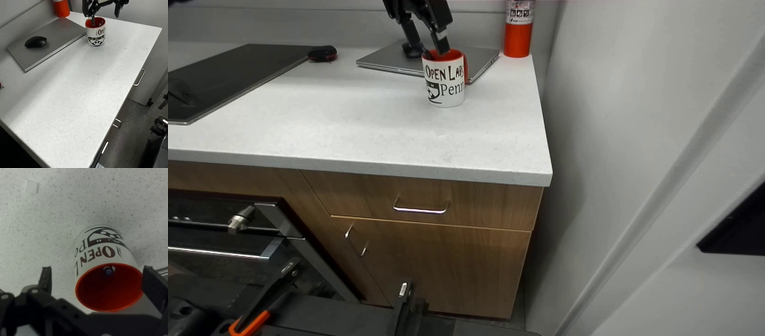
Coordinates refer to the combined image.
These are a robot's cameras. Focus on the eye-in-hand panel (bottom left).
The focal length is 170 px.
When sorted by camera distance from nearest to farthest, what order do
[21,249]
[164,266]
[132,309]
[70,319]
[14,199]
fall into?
[70,319] < [14,199] < [21,249] < [164,266] < [132,309]

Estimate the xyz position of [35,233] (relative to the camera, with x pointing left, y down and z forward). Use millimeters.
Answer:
(79, -31, 272)

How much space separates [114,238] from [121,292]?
0.08 metres

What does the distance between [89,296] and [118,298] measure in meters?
0.04

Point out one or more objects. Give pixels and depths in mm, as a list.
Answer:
- pen (109, 271): 270 mm
- cup (99, 254): 208 mm

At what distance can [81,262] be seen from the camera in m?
0.22

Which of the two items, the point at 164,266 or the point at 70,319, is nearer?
the point at 70,319

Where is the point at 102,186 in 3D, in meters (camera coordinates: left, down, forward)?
(-0.025, -0.090, 0.240)

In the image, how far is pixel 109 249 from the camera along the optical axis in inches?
8.39

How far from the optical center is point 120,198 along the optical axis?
0.826 feet

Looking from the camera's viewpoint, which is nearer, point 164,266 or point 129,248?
point 129,248

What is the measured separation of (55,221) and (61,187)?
0.171 ft

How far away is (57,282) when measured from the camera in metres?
0.34

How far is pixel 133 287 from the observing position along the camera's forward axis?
233 mm

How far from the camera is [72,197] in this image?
245mm

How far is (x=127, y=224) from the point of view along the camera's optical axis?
10.87 inches

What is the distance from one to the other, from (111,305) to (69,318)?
17.0cm

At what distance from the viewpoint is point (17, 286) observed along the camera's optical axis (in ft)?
1.11
